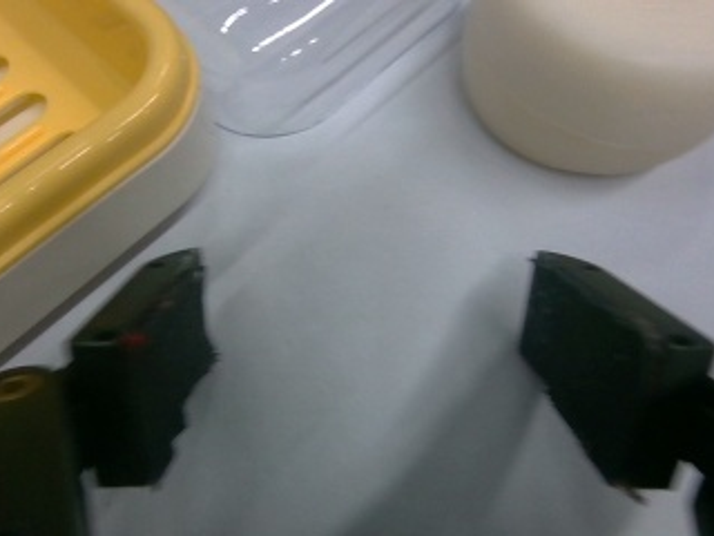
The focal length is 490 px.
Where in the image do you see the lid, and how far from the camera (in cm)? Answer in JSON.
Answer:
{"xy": [317, 56], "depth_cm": 13.4}

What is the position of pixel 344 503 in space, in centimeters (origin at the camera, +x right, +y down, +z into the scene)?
(-0.3, 4.6, 9.4)

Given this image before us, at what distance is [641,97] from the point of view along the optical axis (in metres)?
0.094

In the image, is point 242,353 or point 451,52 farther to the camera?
point 451,52

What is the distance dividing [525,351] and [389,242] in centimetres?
3.8

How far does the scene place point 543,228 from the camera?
119 mm

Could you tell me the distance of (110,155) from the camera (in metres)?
0.086

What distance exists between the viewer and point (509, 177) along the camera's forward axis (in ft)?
0.406

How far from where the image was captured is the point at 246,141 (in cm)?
12.3

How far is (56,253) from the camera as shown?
0.091m

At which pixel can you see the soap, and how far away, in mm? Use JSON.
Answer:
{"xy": [619, 77], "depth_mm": 92}

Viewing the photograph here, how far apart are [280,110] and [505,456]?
0.098m

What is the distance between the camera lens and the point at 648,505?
87mm

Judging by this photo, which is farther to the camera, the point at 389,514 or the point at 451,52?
the point at 451,52

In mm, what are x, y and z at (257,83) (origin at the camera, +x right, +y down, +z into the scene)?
(-27, -50, 129)

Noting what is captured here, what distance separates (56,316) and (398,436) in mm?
79

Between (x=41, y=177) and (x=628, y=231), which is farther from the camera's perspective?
(x=628, y=231)

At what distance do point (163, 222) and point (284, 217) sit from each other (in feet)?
0.096

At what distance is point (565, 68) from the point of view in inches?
3.72
